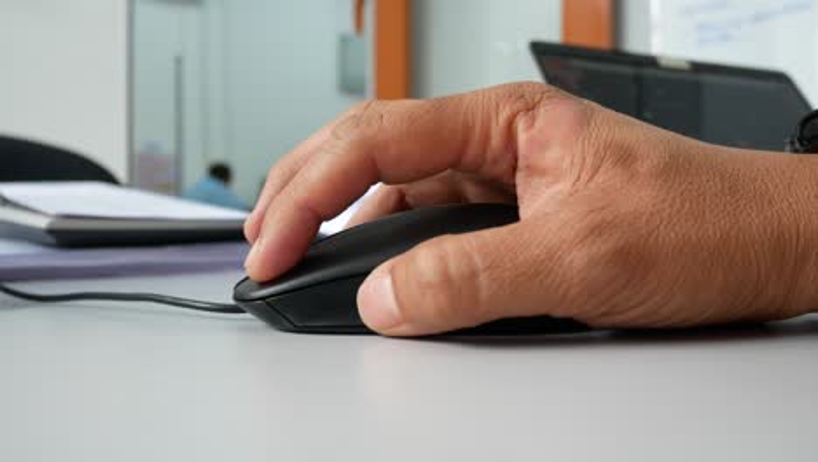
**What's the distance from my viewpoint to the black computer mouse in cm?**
Roughly 36.3 cm

